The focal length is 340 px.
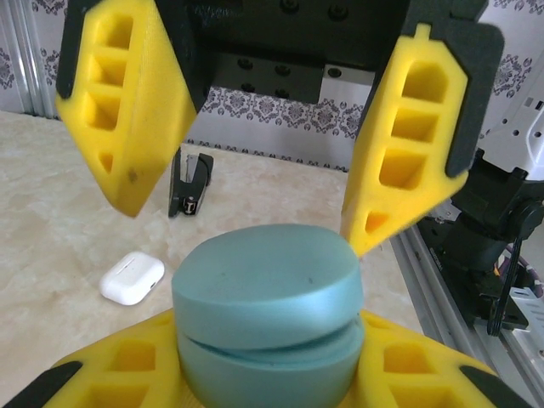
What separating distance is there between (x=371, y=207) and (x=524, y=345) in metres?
0.377

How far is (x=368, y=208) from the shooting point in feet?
0.287

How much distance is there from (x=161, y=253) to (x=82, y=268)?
7.9cm

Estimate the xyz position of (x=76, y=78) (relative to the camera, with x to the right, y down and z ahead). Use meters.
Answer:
(-0.056, -0.037, 0.097)

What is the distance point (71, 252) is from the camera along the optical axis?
0.354 m

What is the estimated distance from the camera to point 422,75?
0.089 m

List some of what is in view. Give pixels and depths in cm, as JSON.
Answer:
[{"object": "blue-green charging case", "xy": [268, 297], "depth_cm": 5.6}]

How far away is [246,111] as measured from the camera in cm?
67.6

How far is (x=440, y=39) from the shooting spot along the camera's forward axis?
0.085 m

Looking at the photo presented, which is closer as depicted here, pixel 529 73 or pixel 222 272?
pixel 222 272

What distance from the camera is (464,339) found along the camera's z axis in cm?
33.2

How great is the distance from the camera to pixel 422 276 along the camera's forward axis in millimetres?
414

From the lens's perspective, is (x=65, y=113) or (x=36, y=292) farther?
(x=36, y=292)

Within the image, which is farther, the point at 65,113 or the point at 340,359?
the point at 65,113

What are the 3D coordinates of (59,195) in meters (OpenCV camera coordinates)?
(-0.271, -0.015, 0.435)

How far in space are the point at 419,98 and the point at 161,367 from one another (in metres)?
0.094

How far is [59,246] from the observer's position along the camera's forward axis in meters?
0.359
